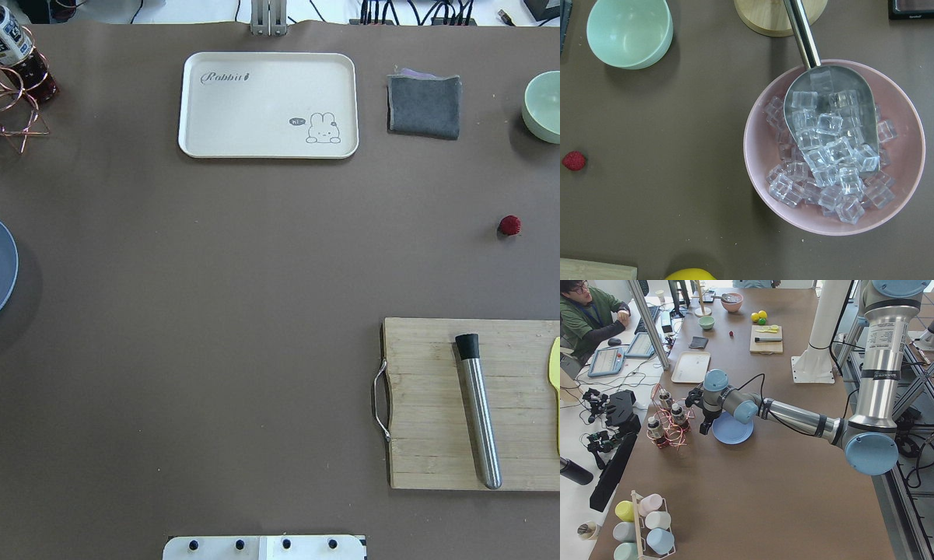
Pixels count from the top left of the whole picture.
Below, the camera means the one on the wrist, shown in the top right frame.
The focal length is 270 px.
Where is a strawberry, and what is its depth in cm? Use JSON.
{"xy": [574, 160], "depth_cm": 42.8}
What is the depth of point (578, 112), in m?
0.462
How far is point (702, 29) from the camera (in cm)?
44.6
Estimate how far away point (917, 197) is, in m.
0.374
